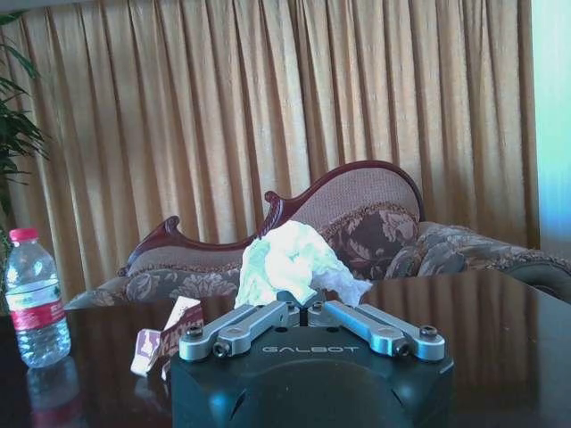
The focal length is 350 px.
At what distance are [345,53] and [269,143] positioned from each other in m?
0.791

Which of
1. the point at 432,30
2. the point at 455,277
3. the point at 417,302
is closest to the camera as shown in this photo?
the point at 417,302

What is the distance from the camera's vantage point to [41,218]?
97.10 inches

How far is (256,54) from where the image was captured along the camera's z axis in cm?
231.2

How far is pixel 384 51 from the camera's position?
2326 mm

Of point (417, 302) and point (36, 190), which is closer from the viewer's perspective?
point (417, 302)

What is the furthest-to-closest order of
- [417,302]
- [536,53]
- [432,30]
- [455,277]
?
[432,30]
[536,53]
[455,277]
[417,302]

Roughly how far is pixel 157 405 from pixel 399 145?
233.0cm

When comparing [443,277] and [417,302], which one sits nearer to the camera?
[417,302]

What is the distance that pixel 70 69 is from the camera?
7.714 ft

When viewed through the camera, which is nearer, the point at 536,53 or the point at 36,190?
the point at 536,53

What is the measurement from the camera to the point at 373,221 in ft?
5.287

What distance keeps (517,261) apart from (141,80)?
7.808 feet

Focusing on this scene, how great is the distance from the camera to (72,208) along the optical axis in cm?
245.6

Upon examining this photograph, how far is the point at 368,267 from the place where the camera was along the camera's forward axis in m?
1.588

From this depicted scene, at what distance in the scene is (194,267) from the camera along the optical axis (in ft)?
5.772

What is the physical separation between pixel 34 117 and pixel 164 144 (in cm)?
91.5

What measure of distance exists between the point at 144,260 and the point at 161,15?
1.644m

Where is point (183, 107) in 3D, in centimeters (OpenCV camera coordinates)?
(-67.2, -74.3, 236.4)

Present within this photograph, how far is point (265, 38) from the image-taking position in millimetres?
2305

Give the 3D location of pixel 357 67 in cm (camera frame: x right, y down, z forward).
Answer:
(50.5, -100.8, 234.3)

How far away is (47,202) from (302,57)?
2041 millimetres

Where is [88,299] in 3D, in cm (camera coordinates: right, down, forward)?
(-87.3, 37.3, 156.3)
